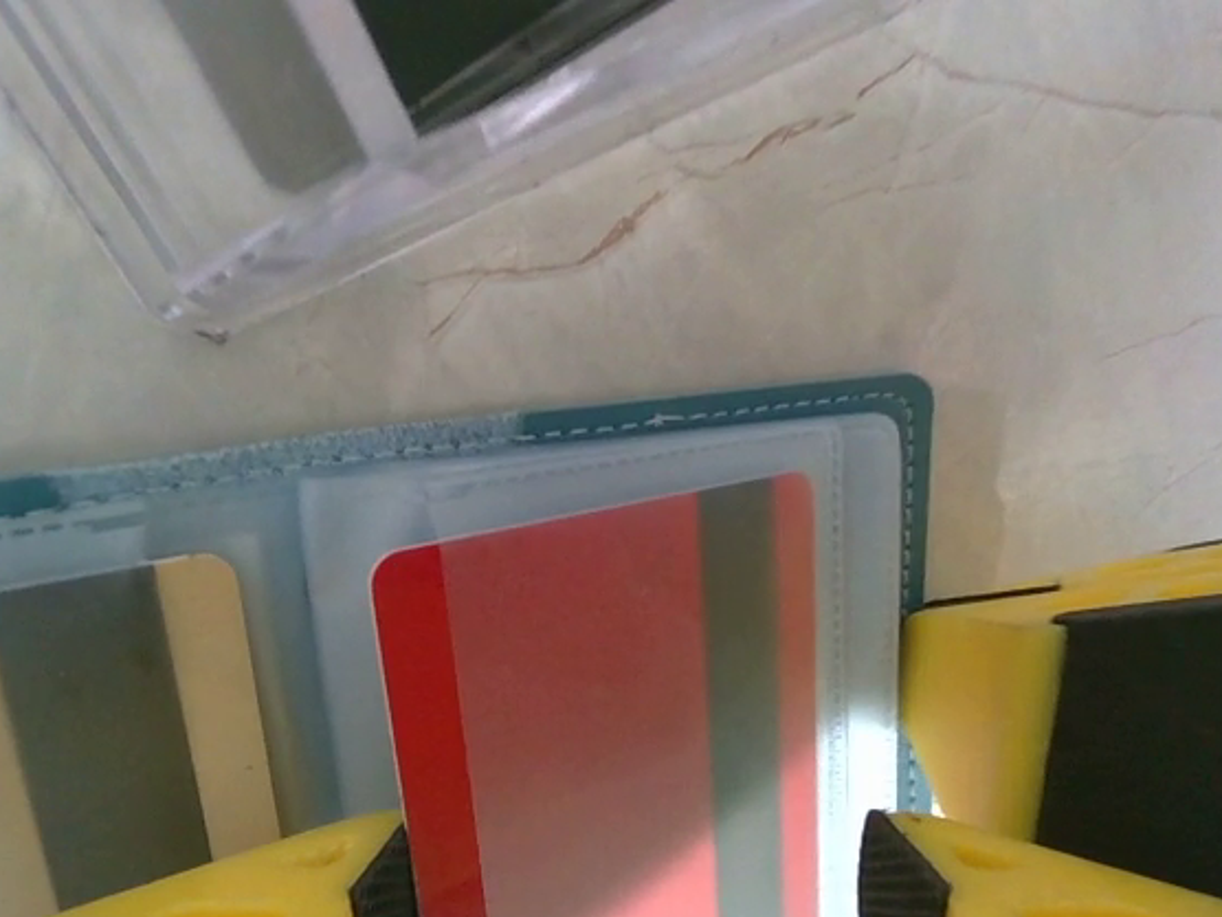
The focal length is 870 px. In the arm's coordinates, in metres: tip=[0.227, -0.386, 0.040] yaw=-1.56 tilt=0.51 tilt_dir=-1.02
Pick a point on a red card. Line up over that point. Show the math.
Red card: pixel (594, 750)
Where the gripper would land: (622, 824)
Gap right in the picture ≈ -0.004 m
Gap up in the picture ≈ 0.010 m
Picture right, in the arm's axes = (cos(yaw), sin(yaw)) = (cos(-1.56), sin(-1.56)) = (0.011, -1.000)
Picture up, in the arm's axes = (-sin(yaw), cos(yaw)) = (1.000, 0.011)
Move = gap right × picture right + gap up × picture up = -0.004 × (0.011, -1.000) + 0.010 × (1.000, 0.011) = (0.010, 0.004) m
Target = tip + move = (0.227, -0.386) + (0.010, 0.004) = (0.237, -0.382) m
Distance to move = √(0.010² + 0.004²) = 0.011 m
Lined up before moving (within 0.02 m)? 0.011 < 0.02, so yes
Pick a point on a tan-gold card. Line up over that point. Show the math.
Tan-gold card: pixel (185, 663)
Where the gripper would land: (622, 824)
Gap right in the picture ≈ -0.043 m
Gap up in the picture ≈ 0.022 m
Picture right, in the arm's axes = (cos(yaw), sin(yaw)) = (cos(-1.56), sin(-1.56)) = (0.011, -1.000)
Picture up, in the arm's axes = (-sin(yaw), cos(yaw)) = (1.000, 0.011)
Move = gap right × picture right + gap up × picture up = -0.043 × (0.011, -1.000) + 0.022 × (1.000, 0.011) = (0.022, 0.043) m
Target = tip + move = (0.227, -0.386) + (0.022, 0.043) = (0.249, -0.343) m
Distance to move = √(0.022² + 0.043²) = 0.048 m
Lined up before moving (within 0.02 m)? 0.048 ≥ 0.02, so no
